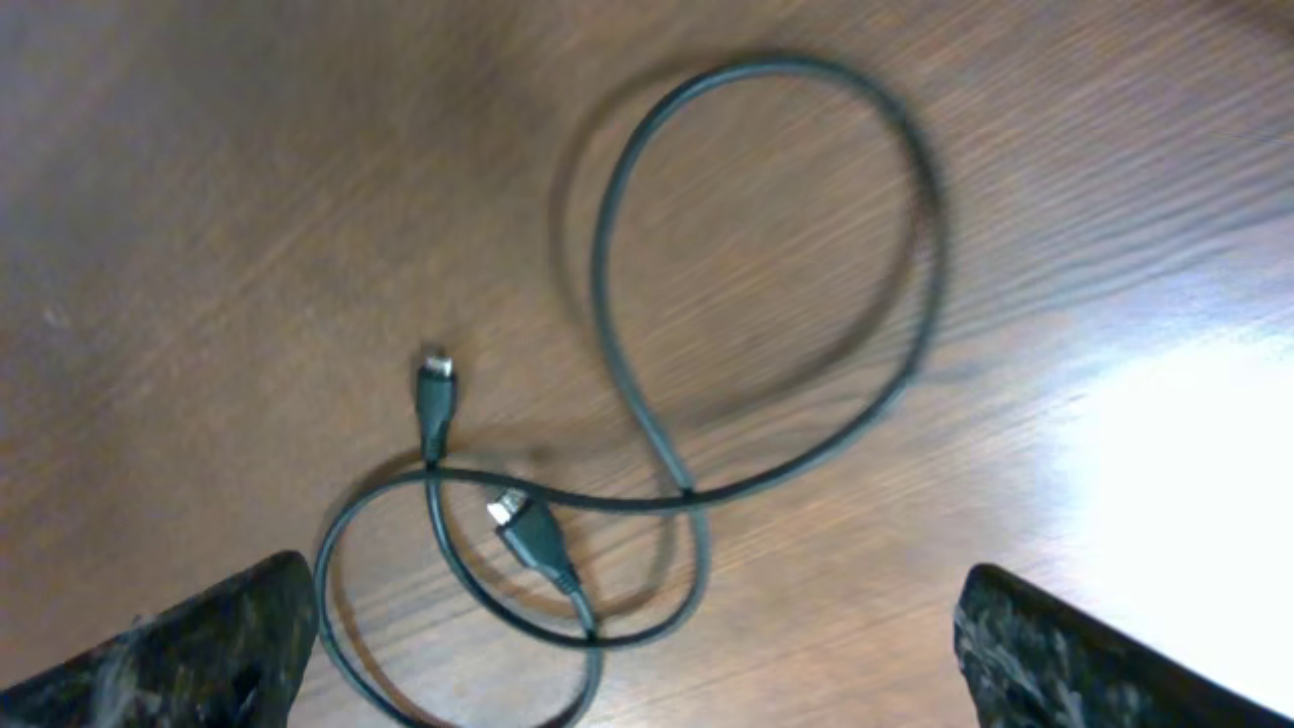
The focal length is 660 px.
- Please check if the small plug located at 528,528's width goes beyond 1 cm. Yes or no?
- Yes
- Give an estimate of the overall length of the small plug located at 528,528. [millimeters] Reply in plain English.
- Tip to tip, the small plug located at 528,528 measures about 51 mm.
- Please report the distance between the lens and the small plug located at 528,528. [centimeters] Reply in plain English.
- The distance between the lens and the small plug located at 528,528 is 27.7 cm.
